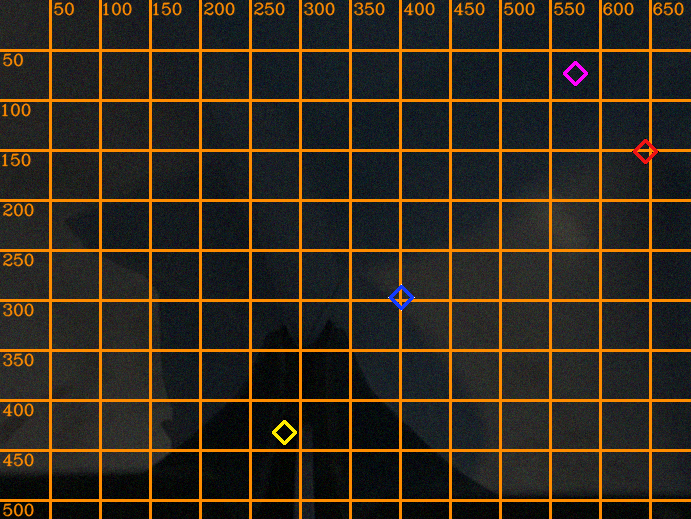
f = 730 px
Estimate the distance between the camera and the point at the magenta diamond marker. 27.2 cm
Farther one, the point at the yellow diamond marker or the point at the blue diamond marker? the point at the blue diamond marker
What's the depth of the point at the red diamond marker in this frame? 29.1 cm
